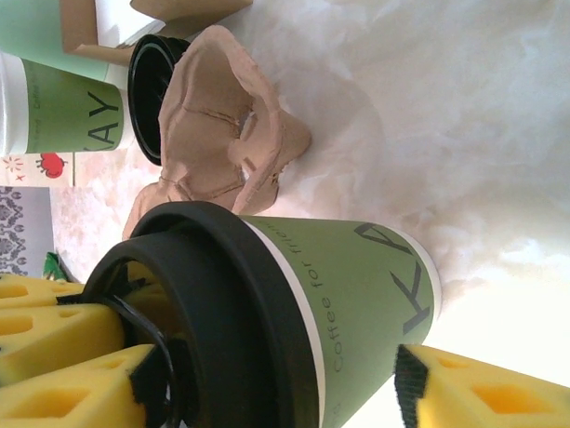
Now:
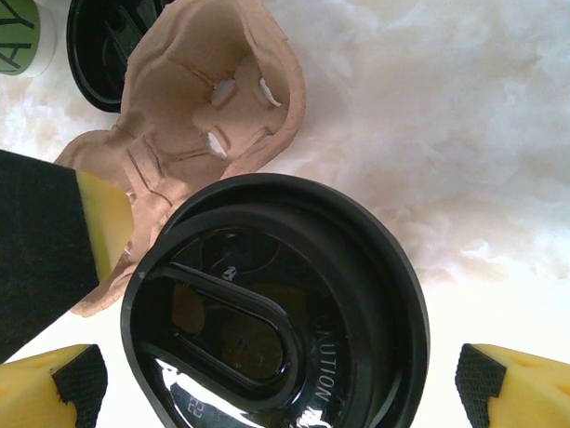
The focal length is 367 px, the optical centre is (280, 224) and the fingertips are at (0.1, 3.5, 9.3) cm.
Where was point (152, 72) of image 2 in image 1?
[178, 124]
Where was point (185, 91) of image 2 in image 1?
[211, 134]
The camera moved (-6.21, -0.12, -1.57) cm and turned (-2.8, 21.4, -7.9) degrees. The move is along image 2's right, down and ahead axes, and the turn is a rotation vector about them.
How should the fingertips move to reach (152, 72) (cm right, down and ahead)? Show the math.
Match in image 1: (178, 124)
Lens distortion: small
Without the rotation = (178, 124) rotated by (2.8, -21.4, 7.9) degrees = (22, 56)
Parallax in x = 22 - 152 = -130 px
Pixels from centre = 22 - 280 = -258 px
Depth = (focal length · move right - pixels from centre · move ahead) / parallax = (367 · (-6.21) - (-258) · (-1.57)) / (-130) = (-2279.07 - 405.06) / (-130) = -2684.13 / (-130) = 20.6 cm
Right of the camera = (x - centre x) · depth / focal length = (152 - 280) · 20.6 / 367 = -7.2 cm
Down from the camera = (y - centre y) · depth / focal length = (72 - 224) · 20.6 / 367 = -8.5 cm
From the fingertips = (right, down, depth) - fingertips = (-7.2, -8.5, 20.6) - (0.1, 3.5, 9.3) = (-7.3, -12.0, 11.3) cm
Is that point where the fingertips would close? no
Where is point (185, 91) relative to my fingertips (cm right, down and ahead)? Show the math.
Match in image 1: (211, 134)
Lens distortion: small
Without the rotation = (211, 134) rotated by (2.8, -21.4, 7.9) degrees = (66, 79)
Parallax in x = 66 - 185 = -119 px
Pixels from centre = 66 - 280 = -214 px
Depth = (focal length · move right - pixels from centre · move ahead) / parallax = (367 · (-6.21) - (-214) · (-1.57)) / (-119) = (-2279.07 - 335.98) / (-119) = -2615.05 / (-119) = 22.0 cm
Right of the camera = (x - centre x) · depth / focal length = (185 - 280) · 22.0 / 367 = -5.7 cm
Down from the camera = (y - centre y) · depth / focal length = (91 - 224) · 22.0 / 367 = -8.0 cm
From the fingertips = (right, down, depth) - fingertips = (-5.7, -8.0, 22.0) - (0.1, 3.5, 9.3) = (-5.8, -11.5, 12.7) cm
Is that point where the fingertips would close? no
